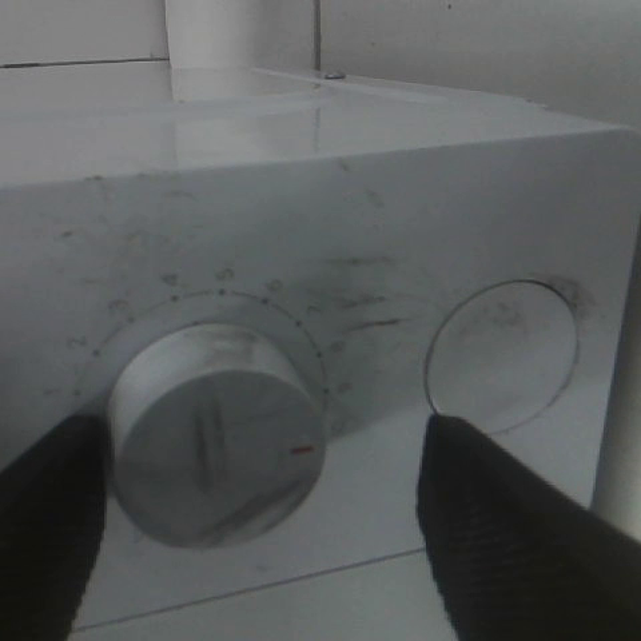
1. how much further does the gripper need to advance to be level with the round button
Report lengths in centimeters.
The round button is 2.2 cm ahead.
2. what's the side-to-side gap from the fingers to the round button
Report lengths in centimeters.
Looks like 5.0 cm right.
